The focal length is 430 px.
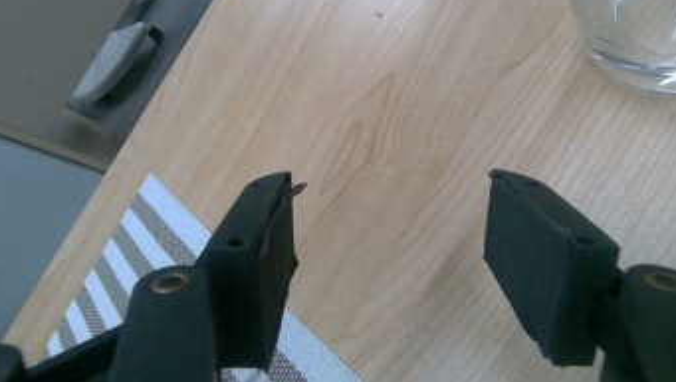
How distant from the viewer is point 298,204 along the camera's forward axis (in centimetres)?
19.6

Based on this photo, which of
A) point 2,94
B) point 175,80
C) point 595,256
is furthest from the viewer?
point 2,94

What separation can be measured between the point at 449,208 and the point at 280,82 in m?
0.126

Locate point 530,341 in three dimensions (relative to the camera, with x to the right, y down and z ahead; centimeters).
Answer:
(5.7, 4.4, 12.6)

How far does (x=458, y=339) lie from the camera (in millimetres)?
137

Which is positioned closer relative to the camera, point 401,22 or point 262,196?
point 262,196

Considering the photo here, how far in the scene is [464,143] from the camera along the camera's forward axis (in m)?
0.159

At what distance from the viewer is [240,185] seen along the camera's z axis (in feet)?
0.733

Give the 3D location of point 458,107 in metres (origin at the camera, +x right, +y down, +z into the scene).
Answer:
(0.047, -0.032, 0.165)

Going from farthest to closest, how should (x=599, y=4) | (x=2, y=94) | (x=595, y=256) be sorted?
(x=2, y=94) → (x=599, y=4) → (x=595, y=256)

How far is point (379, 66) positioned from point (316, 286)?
10.2 cm

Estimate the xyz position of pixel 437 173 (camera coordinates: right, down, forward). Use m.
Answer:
(0.037, -0.007, 0.162)

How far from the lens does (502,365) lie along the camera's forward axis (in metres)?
0.128

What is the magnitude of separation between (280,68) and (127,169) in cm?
13.8

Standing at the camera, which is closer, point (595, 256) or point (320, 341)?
point (595, 256)

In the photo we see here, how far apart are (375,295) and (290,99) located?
11.5 cm

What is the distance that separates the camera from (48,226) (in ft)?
4.189

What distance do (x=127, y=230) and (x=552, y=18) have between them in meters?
0.255

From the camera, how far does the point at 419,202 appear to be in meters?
0.162

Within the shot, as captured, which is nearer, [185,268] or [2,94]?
[185,268]

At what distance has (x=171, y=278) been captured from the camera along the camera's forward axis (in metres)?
0.069

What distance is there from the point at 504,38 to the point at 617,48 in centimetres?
4.1

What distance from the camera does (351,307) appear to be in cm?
16.3
